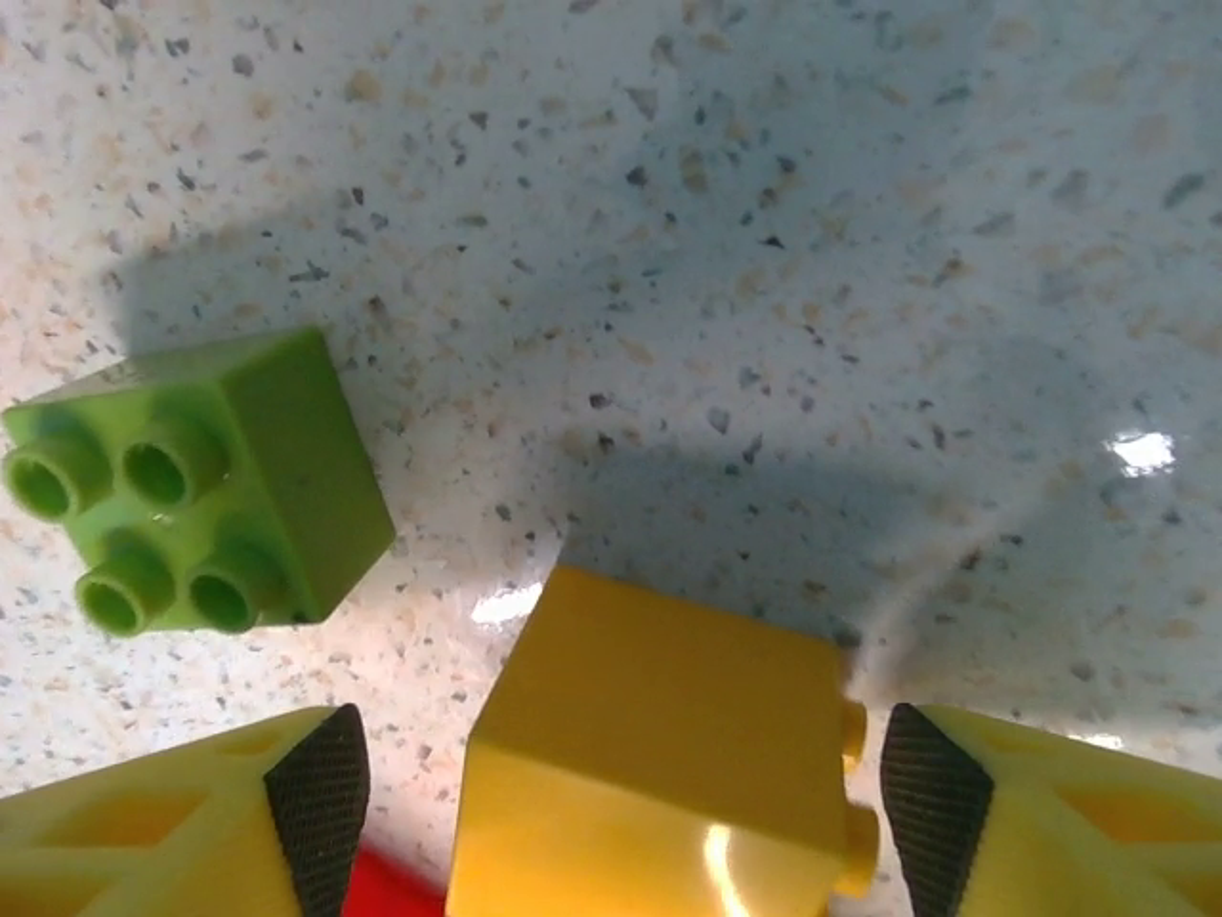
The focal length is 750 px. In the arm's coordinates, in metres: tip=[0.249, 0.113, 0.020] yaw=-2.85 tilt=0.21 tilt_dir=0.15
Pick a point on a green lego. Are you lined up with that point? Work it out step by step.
Green lego: at (205, 476)
Spot straight below the gripper: (625, 743)
Offset right in the picture ≈ -0.043 m
Offset up in the picture ≈ 0.037 m
Picture right, in the arm's axes = (cos(yaw), sin(yaw)) = (cos(-2.85), sin(-2.85)) = (-0.958, -0.287)
Picture up, in the arm's axes = (-sin(yaw), cos(yaw)) = (0.287, -0.958)
Move = offset right × picture right + offset up × picture up = -0.043 × (-0.958, -0.287) + 0.037 × (0.287, -0.958) = (0.052, -0.023) m
New position = tip + move = (0.249, 0.113) + (0.052, -0.023) = (0.301, 0.090) m
Length of the move = √(0.052² + (-0.023)²) = 0.057 m
Lined up (within 0.02 m)? 0.057 ≥ 0.02, so no
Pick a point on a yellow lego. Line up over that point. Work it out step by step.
Yellow lego: at (655, 772)
Spot straight below the gripper: (625, 743)
Offset right in the picture ≈ 0.005 m
Offset up in the picture ≈ 0.011 m, ignoring height (the point only appears below the landing spot because of the viewpoint)
Picture right, in the arm's axes = (cos(yaw), sin(yaw)) = (cos(-2.85), sin(-2.85)) = (-0.958, -0.287)
Picture up, in the arm's axes = (-sin(yaw), cos(yaw)) = (0.287, -0.958)
Move = offset right × picture right + offset up × picture up = 0.005 × (-0.958, -0.287) + 0.011 × (0.287, -0.958) = (-0.002, -0.012) m
New position = tip + move = (0.249, 0.113) + (-0.002, -0.012) = (0.247, 0.101) m
Length of the move = √((-0.002)² + (-0.012)²) = 0.012 m
Lined up to begin with (within 0.02 m)? 0.012 < 0.02, so yes
